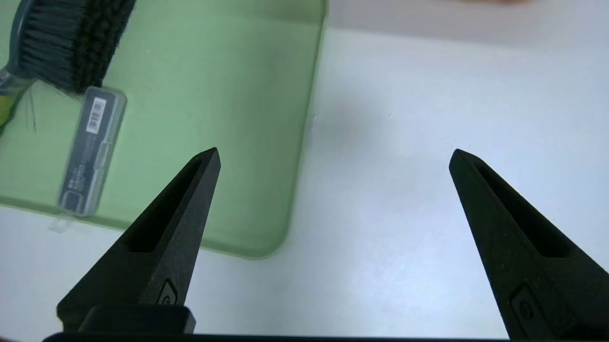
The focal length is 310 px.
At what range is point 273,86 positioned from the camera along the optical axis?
11.60 inches

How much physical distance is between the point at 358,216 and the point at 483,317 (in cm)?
13.8

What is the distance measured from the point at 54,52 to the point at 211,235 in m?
0.217

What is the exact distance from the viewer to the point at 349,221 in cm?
28.3

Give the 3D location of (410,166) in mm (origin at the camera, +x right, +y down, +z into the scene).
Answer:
(93, -5, 278)

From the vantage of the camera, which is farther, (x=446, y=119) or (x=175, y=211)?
(x=446, y=119)

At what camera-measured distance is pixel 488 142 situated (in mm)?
271

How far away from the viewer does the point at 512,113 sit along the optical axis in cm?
26.9

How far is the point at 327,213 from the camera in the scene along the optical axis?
0.286m

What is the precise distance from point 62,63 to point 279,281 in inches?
11.05

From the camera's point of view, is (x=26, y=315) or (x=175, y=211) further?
(x=26, y=315)

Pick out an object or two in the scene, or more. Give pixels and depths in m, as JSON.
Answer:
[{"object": "grey case", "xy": [90, 152], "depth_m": 0.298}]

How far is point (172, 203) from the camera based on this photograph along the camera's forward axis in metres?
0.091

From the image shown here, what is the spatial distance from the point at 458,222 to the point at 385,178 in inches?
2.93

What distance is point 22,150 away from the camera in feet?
1.060

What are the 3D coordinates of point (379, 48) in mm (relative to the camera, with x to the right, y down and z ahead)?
(67, -115, 285)

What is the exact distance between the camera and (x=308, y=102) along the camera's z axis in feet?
0.953

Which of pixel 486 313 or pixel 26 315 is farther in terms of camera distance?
pixel 26 315
